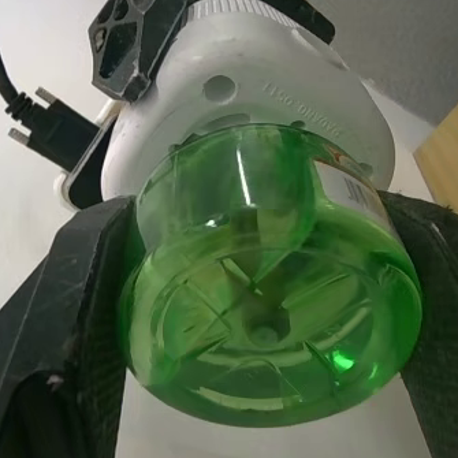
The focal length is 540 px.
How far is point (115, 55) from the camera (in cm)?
12.3
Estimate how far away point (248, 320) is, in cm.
7.3
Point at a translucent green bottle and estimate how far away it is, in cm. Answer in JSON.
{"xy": [270, 302], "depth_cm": 7.3}
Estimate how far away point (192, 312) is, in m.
0.072
